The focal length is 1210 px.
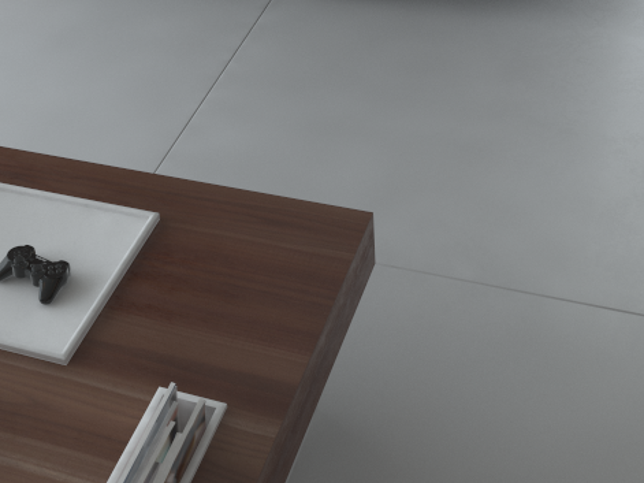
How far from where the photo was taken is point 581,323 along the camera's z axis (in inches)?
82.3

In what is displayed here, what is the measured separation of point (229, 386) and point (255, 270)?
21cm

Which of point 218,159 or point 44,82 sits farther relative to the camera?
point 44,82

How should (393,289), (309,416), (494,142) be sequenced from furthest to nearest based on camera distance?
(494,142), (393,289), (309,416)

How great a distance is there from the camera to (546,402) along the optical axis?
197 cm

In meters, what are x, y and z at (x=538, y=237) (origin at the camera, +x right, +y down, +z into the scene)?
(0.39, -0.01, 2.25)

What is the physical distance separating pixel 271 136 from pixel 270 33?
1.33 feet

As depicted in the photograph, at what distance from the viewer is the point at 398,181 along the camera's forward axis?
7.83 feet

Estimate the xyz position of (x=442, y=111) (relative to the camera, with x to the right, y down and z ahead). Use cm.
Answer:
(25, -27, 255)

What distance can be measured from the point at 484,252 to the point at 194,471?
918mm

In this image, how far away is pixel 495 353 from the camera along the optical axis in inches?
80.6

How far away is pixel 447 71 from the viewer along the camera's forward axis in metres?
2.66

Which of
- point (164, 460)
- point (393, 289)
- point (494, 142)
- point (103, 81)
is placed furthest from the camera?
point (103, 81)

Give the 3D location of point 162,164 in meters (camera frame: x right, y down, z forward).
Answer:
(-0.33, -0.15, 2.46)

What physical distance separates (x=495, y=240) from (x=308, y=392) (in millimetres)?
748

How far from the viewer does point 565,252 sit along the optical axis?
222cm

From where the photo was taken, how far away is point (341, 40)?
2779 mm

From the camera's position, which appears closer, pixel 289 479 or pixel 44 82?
pixel 289 479

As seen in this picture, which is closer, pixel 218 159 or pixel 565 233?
pixel 565 233

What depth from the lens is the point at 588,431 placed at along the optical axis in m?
1.93

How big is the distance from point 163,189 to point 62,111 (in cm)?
86

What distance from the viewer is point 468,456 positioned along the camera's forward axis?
1900mm

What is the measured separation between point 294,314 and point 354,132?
0.93 meters
